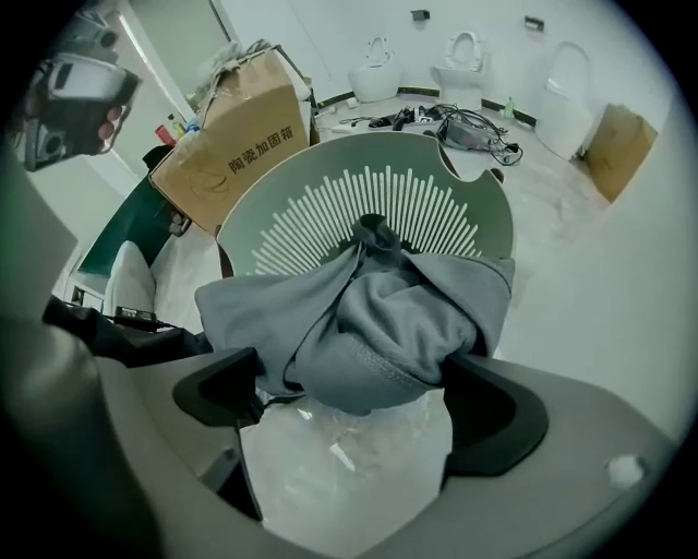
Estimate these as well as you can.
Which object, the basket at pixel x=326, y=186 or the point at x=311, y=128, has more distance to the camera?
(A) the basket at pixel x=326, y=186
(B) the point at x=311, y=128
B

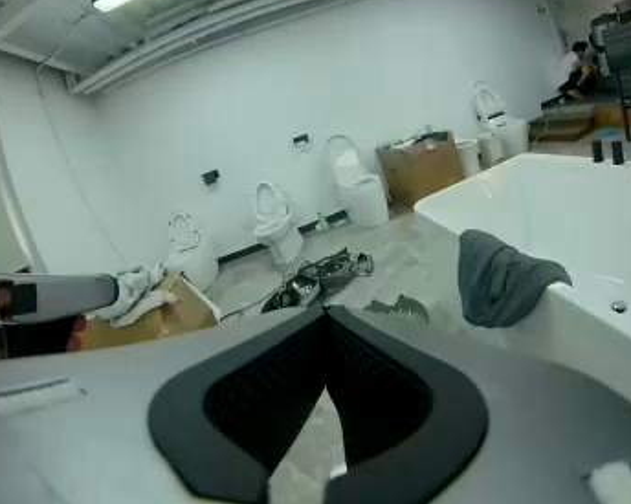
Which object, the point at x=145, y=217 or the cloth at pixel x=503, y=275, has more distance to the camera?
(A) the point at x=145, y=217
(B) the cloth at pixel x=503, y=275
A

